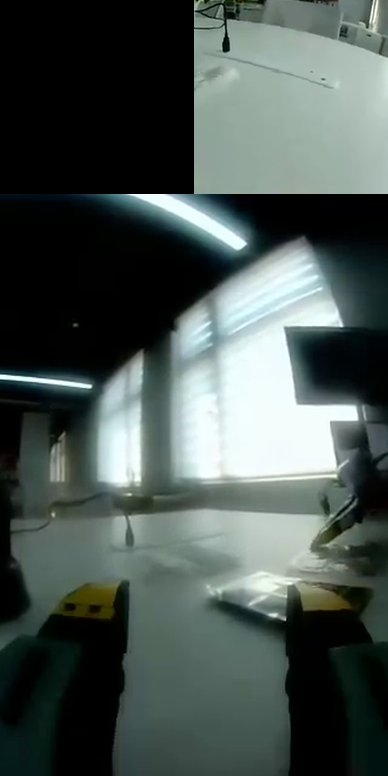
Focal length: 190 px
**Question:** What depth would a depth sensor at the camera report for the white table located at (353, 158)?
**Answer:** 183 mm.

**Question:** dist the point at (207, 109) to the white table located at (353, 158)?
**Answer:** 174 mm.

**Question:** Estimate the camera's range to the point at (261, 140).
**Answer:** 180 mm.

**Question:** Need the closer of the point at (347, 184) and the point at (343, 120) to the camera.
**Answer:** The point at (347, 184).

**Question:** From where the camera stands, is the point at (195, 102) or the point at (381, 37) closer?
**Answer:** The point at (195, 102).

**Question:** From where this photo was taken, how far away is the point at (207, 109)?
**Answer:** 208 mm.

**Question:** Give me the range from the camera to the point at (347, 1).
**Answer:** 4442 mm.

